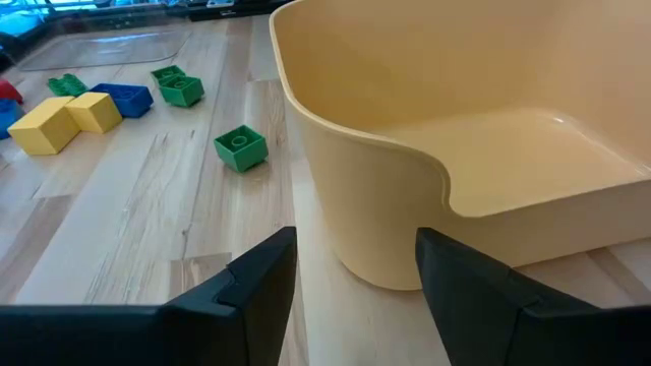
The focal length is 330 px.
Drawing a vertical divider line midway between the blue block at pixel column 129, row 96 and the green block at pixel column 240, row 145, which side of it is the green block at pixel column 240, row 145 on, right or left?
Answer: right
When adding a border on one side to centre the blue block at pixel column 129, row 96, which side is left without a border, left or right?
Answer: right
